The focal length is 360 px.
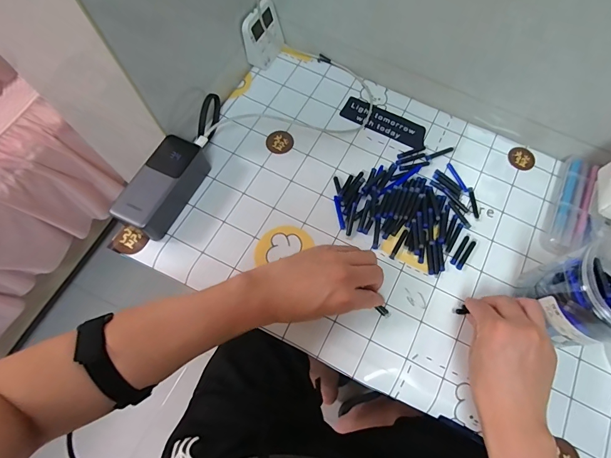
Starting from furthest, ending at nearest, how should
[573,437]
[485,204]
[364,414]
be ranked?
[364,414], [485,204], [573,437]

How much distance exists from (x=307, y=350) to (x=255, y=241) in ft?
0.506

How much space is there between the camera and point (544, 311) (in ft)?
1.207

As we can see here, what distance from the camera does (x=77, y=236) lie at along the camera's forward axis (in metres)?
1.045

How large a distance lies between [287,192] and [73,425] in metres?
0.334

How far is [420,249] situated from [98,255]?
1166 mm

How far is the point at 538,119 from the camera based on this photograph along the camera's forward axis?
1.627 ft

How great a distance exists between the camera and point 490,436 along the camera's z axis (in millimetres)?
320

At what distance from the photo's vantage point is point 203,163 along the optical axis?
0.508m

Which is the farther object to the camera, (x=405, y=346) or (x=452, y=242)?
(x=452, y=242)

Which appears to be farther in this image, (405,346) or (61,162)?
(61,162)

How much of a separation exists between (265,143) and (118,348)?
32.9cm

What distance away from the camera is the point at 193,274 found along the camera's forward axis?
1.568 ft

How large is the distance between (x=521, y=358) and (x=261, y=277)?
0.266 m

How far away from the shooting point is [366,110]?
1.861ft

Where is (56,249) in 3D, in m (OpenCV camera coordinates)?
(-0.638, 0.052, 1.008)

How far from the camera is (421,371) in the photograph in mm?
417

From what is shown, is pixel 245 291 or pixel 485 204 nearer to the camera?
pixel 245 291

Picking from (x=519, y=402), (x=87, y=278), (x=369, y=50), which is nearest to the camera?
(x=519, y=402)

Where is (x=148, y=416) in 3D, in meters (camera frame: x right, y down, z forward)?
(-0.446, 0.541, 1.095)

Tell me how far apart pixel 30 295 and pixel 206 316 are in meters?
0.910

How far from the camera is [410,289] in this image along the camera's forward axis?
1.496 ft

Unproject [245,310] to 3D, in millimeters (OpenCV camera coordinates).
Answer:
(-59, 81, 368)
